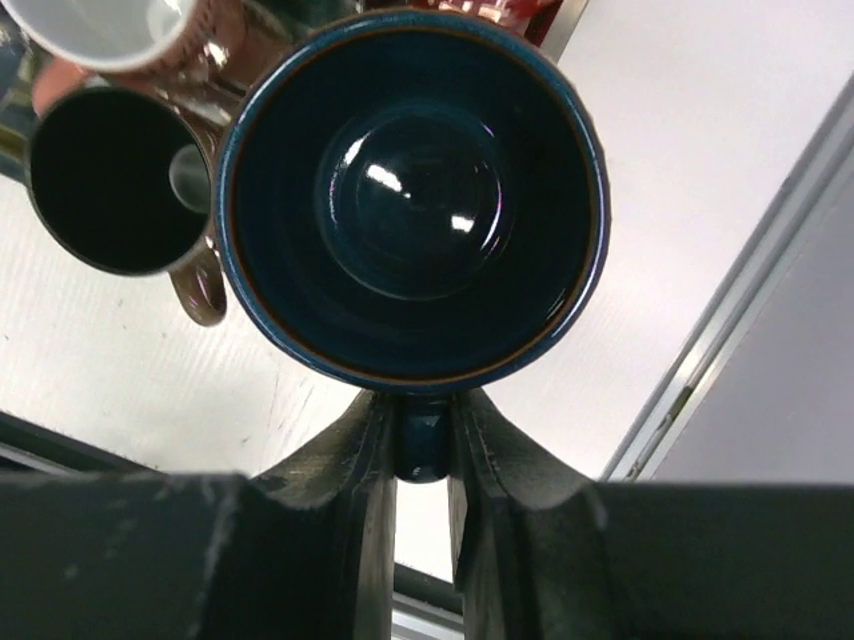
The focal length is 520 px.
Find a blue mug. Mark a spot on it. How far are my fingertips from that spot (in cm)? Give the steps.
Where the fingertips would meet: pixel (423, 388), depth: about 14.9 cm
Blue mug: pixel (414, 216), depth: about 13.0 cm
Ahead = object depth - fingertip depth = 13.0 - 14.9 = -1.9 cm
Right of the fingertips: about -0.2 cm
Down from the fingertips: about -4.5 cm
Straight-line distance = sqrt(ahead^2 + right^2 + down^2) = sqrt((-1.9)^2 + (-0.2)^2 + (-4.5)^2) = 4.9 cm
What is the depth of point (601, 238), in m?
0.10
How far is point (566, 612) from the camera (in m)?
0.03
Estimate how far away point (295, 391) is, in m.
0.30
